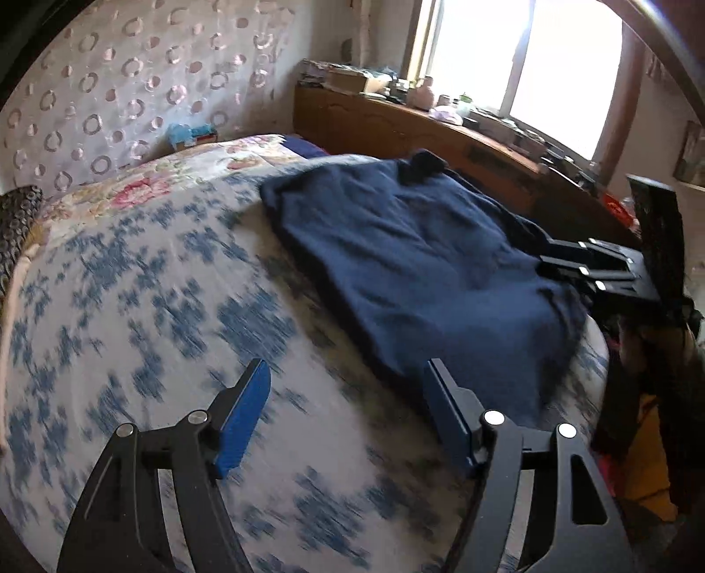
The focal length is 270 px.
Q1. Identify the one closer to the camera: the surface at 262,279 or the surface at 543,126.
A1. the surface at 262,279

Q2. 60 centimetres: is the surface at 475,158 farther than that from the camera?
A2. yes

Q3. Under 50 centimetres from the camera, the surface at 399,140?
A3. no

Q4. Distance from the surface at 483,142 to the surface at 262,279? Spell it out.
A4. one hundred twenty-nine centimetres

Q5. Tell me the distance from the viewpoint to the surface at 309,468. Spell it out.
A5. twelve centimetres

Q6. Give the depth of the surface at 483,142 relative to the camera. Spell it out.
A6. one hundred one centimetres

